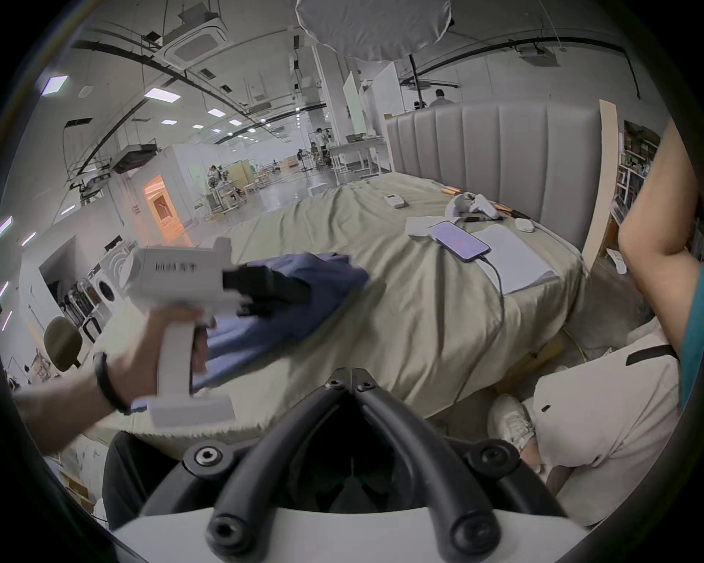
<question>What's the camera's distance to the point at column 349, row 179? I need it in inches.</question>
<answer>151.4 in.</answer>
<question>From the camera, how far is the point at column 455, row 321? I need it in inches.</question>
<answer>10.9 in.</answer>
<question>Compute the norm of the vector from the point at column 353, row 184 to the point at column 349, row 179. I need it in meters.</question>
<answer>3.129 m.</answer>
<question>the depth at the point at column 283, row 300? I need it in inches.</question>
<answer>10.7 in.</answer>
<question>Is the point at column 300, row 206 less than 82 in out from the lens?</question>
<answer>Yes.</answer>
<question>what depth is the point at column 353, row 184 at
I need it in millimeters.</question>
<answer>1101 mm.</answer>
